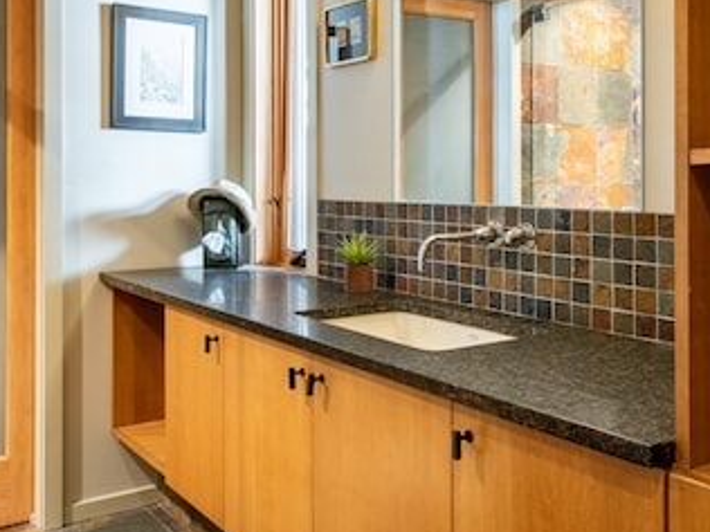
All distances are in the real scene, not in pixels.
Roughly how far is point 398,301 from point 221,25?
1512 millimetres

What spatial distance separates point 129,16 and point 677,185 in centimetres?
232

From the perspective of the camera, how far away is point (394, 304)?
91.9 inches

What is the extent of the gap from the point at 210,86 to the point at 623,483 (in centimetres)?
243

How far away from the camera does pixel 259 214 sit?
3.23 metres

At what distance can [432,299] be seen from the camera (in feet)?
7.72

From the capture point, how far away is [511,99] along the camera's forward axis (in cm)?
210

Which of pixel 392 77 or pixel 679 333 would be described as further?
pixel 392 77

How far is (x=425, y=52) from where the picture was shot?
2369 mm

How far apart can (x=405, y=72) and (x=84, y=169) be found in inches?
49.6

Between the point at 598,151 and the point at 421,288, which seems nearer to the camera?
the point at 598,151

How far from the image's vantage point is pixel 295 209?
318cm

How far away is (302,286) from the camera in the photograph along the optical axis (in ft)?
8.71

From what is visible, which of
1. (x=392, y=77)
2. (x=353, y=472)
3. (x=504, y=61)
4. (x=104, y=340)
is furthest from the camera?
(x=104, y=340)

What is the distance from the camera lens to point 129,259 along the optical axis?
118 inches

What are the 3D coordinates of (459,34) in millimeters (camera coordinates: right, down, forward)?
(299, -667, 2247)

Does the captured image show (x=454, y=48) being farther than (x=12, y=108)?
No

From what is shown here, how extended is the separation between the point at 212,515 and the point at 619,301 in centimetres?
132

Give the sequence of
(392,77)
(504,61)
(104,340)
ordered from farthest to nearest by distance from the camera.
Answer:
1. (104,340)
2. (392,77)
3. (504,61)

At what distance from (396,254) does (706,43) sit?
142cm

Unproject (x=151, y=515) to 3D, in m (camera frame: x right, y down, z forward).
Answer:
(-0.78, 0.95, 3.03)

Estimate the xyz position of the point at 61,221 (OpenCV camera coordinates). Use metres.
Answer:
(-1.07, -0.17, 2.82)

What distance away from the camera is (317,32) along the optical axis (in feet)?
9.10
